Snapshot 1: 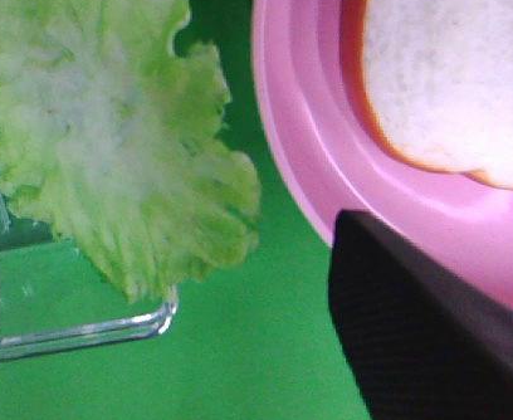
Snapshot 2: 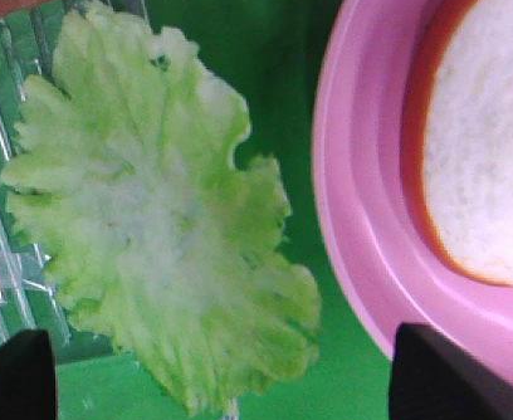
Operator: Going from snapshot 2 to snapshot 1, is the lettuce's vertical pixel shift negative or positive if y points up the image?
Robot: positive
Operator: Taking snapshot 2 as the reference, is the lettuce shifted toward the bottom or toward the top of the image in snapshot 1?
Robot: toward the top
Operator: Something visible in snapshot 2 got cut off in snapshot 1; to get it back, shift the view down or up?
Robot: up
